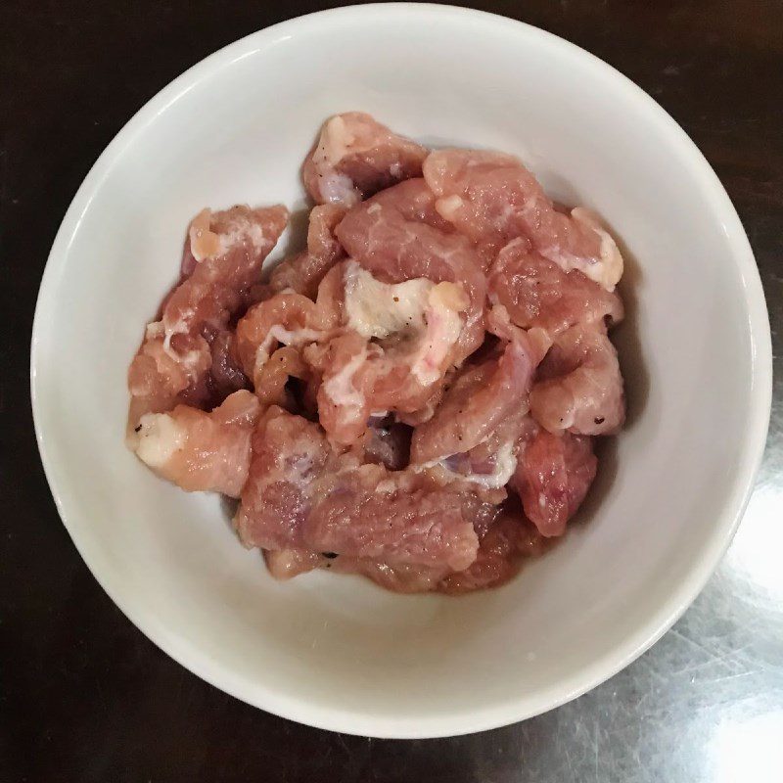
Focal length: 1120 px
- Looking at the picture, what's the actual width of the bowl interior?
- Approximately 14.4 cm.
- Could you tell me how far apart the pink meat piece @ [348, 503] and the raw pork slice @ [201, 306] really are?
- Approximately 5.3 cm.
- Depth to the raw pork slice @ [201, 306], please.
- Approximately 23.7 cm.
